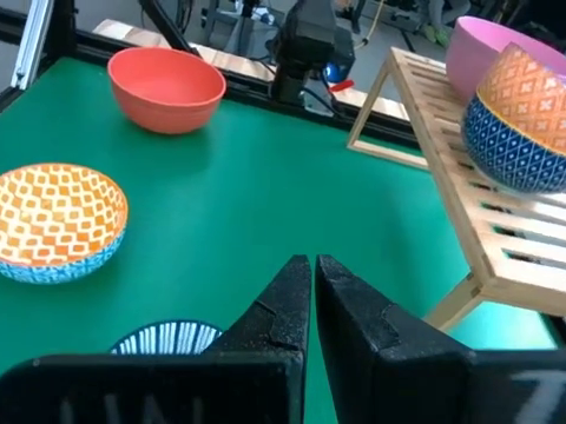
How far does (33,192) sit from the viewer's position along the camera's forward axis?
358 millimetres

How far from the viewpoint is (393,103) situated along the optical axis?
31.21 inches

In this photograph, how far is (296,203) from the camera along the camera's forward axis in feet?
1.653

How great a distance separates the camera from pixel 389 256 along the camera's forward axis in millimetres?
480

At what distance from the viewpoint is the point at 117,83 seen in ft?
1.503

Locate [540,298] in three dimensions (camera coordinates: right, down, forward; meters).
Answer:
(0.176, 0.059, 0.260)

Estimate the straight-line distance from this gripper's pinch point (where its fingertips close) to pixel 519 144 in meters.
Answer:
0.250

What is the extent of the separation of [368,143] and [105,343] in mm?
515

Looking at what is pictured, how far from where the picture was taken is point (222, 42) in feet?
8.912

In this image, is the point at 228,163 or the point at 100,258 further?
the point at 228,163

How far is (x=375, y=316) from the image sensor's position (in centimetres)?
7.0

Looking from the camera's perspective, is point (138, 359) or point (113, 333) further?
point (113, 333)

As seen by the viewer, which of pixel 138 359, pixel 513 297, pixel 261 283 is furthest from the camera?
pixel 261 283

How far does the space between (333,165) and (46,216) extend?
1.265 feet

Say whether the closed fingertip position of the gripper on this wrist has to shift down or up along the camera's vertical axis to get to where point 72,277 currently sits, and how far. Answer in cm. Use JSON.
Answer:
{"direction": "down", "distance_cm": 3.4}

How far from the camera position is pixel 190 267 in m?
0.388

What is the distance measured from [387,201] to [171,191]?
0.303m

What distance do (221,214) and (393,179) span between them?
11.70 inches

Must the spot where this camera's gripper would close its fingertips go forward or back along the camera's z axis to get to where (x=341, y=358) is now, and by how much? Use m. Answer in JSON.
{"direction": "back", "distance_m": 0.030}

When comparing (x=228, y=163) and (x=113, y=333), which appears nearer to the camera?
(x=113, y=333)

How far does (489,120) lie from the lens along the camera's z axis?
0.983 ft

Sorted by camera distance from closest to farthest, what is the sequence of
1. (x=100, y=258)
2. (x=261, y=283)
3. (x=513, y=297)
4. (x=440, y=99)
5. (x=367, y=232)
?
(x=513, y=297) < (x=100, y=258) < (x=261, y=283) < (x=440, y=99) < (x=367, y=232)

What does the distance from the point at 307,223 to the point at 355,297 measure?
403 mm

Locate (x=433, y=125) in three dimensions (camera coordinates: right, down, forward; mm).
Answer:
(151, -87, 386)

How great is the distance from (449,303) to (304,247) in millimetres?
193

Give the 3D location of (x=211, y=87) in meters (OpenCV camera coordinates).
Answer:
(-0.102, -0.178, 0.549)

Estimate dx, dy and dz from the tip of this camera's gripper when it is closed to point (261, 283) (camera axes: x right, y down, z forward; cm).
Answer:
(-3.3, 5.5, 29.0)
